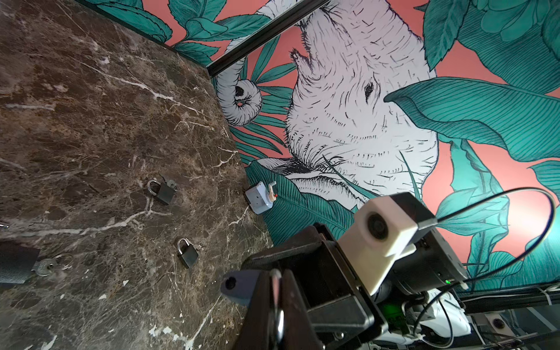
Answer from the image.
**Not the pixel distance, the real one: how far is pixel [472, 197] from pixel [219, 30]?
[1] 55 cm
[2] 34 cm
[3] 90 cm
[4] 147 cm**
3

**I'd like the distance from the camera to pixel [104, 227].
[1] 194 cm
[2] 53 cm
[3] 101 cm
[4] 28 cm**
4

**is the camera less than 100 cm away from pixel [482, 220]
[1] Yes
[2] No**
1

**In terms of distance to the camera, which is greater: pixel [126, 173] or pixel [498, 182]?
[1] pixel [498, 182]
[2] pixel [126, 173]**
1

